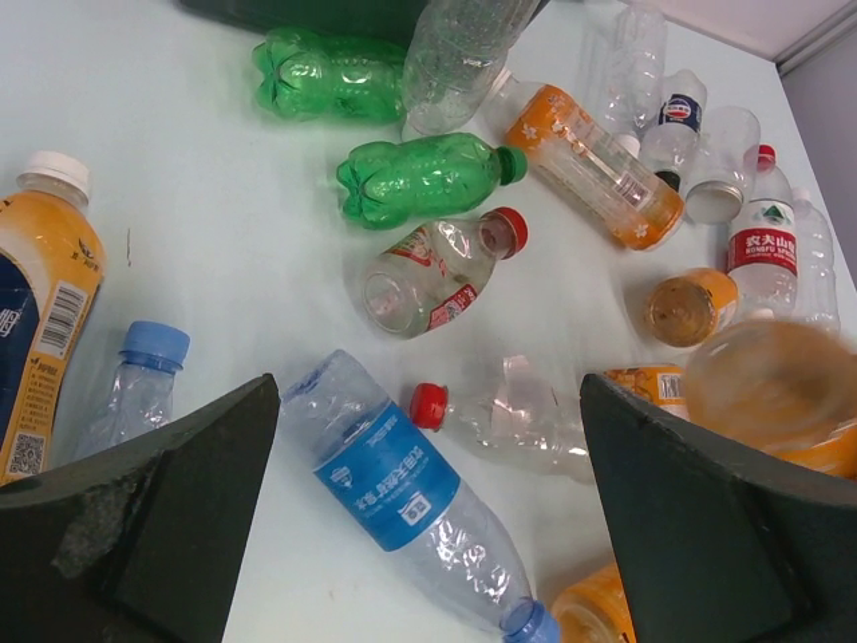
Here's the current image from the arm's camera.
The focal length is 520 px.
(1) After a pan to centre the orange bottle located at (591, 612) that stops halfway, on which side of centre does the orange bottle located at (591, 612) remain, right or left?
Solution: Right.
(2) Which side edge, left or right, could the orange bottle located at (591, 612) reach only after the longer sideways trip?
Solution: Left.
